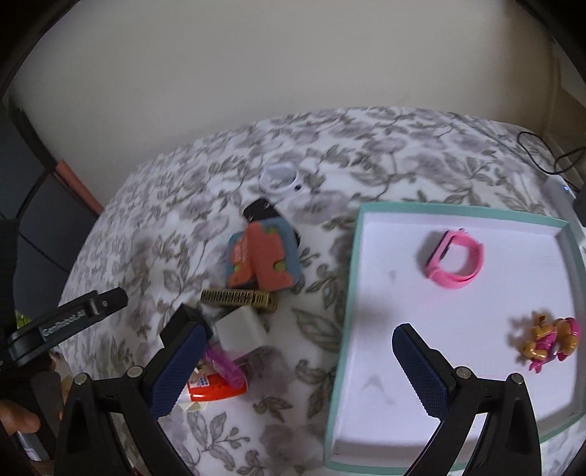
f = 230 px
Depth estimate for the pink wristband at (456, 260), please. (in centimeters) Approximately 18.0 cm.
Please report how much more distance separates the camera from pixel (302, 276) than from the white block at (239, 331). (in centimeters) Approximately 4.2 cm.
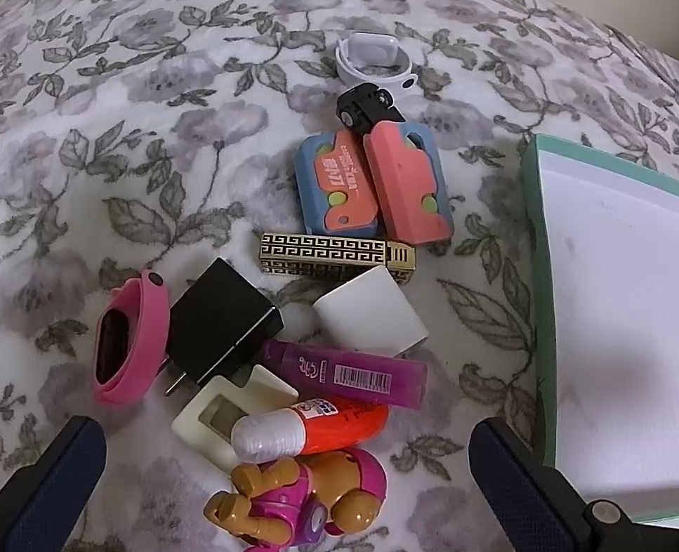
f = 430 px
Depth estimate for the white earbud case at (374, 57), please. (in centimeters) Approximately 30.7 cm.
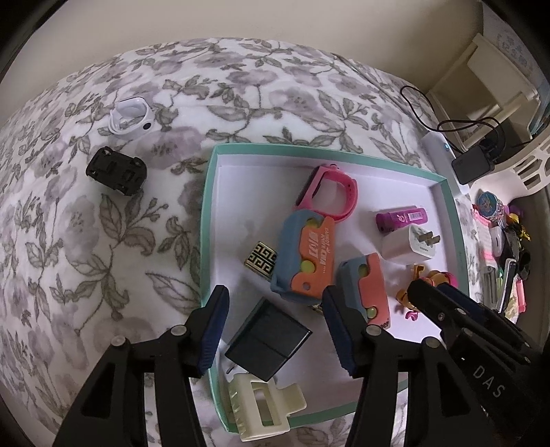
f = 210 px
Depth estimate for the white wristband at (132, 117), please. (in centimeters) Approximately 18.3 cm.
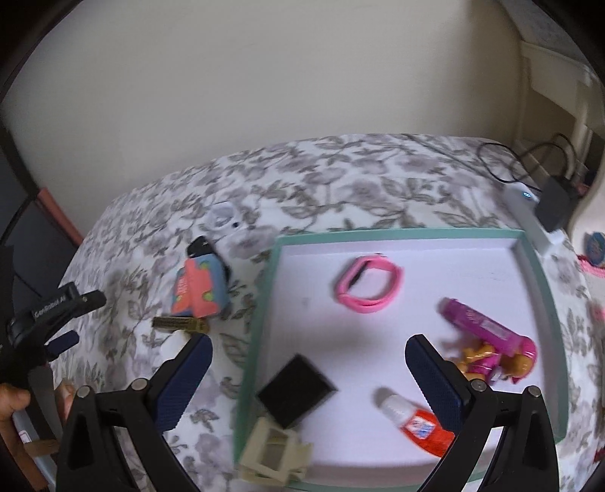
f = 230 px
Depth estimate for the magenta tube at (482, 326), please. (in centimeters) Approximately 14.4 cm.
